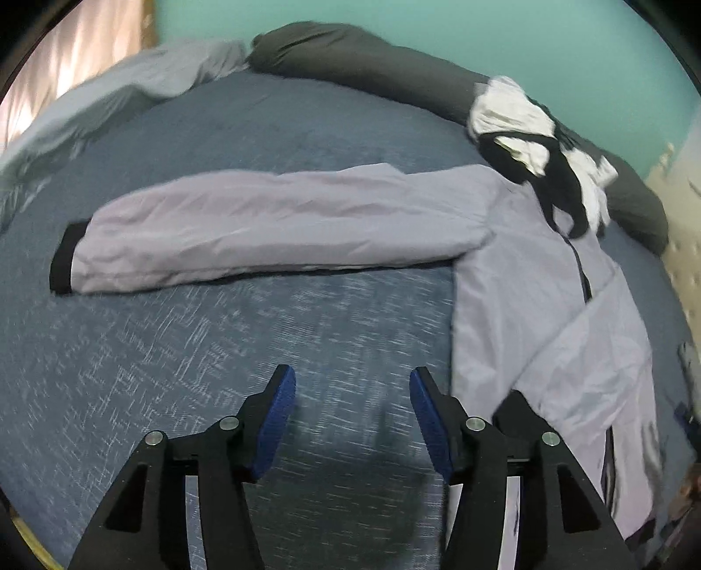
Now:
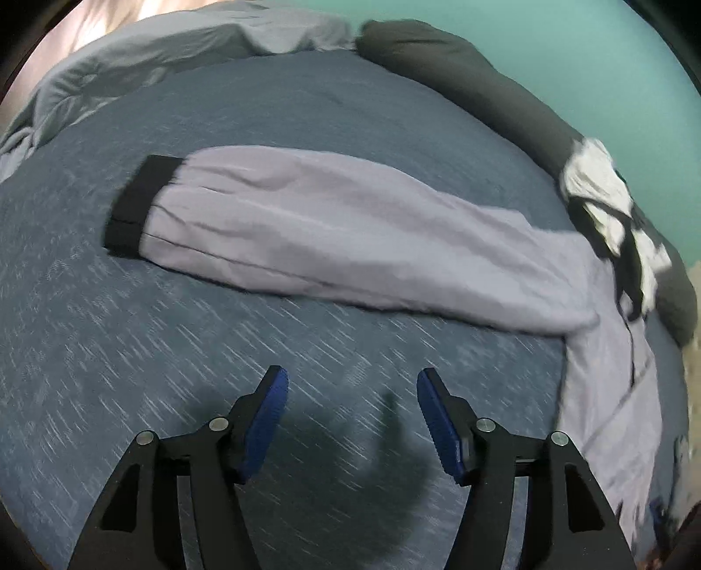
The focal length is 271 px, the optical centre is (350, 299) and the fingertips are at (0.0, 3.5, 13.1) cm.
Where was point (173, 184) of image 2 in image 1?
[84, 238]
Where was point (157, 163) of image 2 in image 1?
[74, 227]
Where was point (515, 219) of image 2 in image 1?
[376, 171]
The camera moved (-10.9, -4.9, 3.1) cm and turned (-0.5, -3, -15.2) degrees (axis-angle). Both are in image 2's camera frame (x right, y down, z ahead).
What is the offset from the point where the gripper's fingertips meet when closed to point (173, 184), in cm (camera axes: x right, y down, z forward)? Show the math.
In image 1: (84, 238)
Lens distortion: too large to triangulate
Depth ~ 14.5 cm
Right of the camera ~ -12.2 cm
Down from the camera ~ -7.9 cm
Offset = (right, down, depth) - fingertips = (-12.2, -7.9, 14.5) - (0.0, 3.5, 13.1) = (-12.2, -11.4, 1.4) cm
Between the fingers? no
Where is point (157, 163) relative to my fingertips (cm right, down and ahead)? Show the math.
In image 1: (74, 227)
Lens distortion: too large to triangulate
Depth ~ 15.2 cm
Right of the camera ~ -15.1 cm
Down from the camera ~ -10.7 cm
Offset = (right, down, depth) - fingertips = (-15.1, -10.7, 15.2) - (0.0, 3.5, 13.1) = (-15.1, -14.2, 2.1) cm
Between the fingers? no
